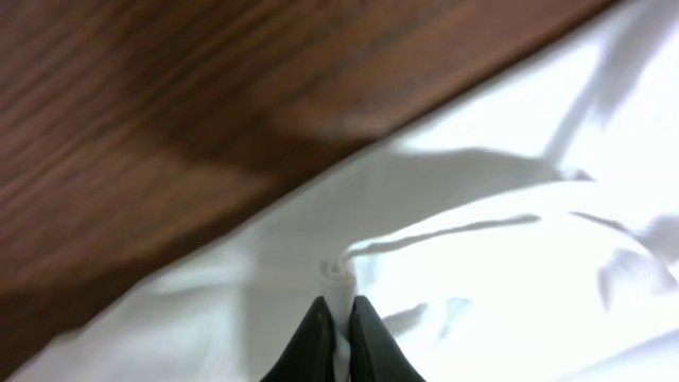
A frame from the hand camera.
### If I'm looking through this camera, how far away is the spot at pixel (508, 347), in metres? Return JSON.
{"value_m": 0.156}

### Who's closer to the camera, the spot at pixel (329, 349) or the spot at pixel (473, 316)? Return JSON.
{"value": "spot at pixel (329, 349)"}

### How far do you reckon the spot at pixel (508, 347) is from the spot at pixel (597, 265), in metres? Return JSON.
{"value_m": 0.052}

